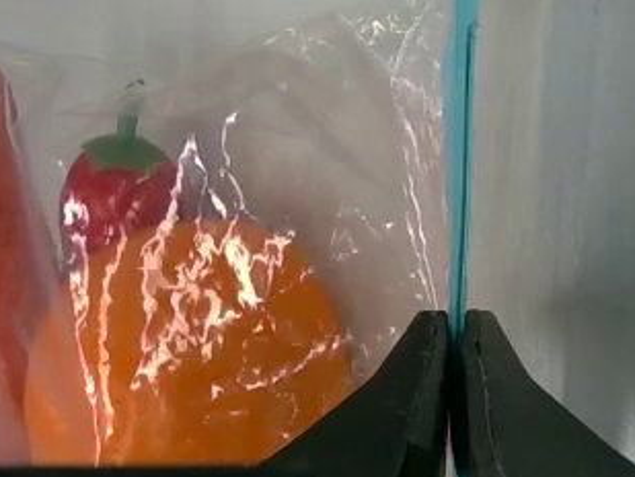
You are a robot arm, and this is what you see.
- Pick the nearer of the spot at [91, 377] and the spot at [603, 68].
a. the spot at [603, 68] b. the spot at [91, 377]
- a.
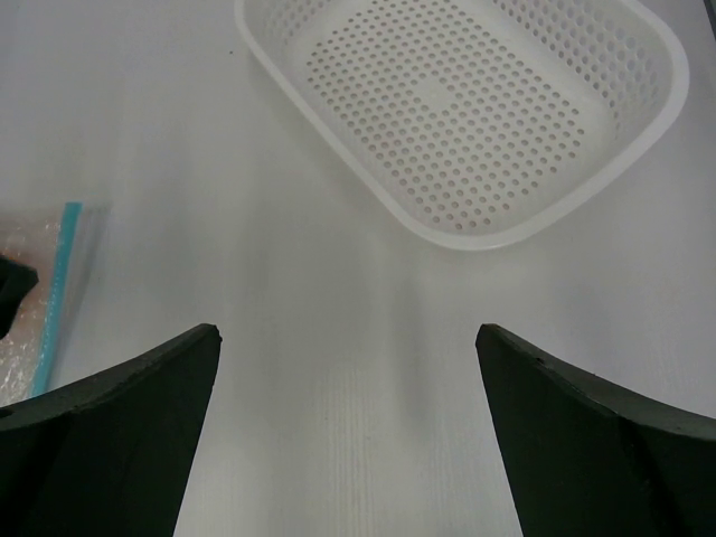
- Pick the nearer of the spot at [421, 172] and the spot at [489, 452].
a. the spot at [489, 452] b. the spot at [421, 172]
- a.
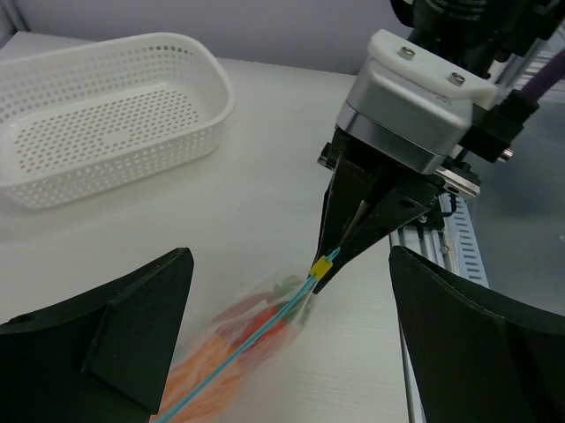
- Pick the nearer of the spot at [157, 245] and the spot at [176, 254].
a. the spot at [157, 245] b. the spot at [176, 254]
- b.
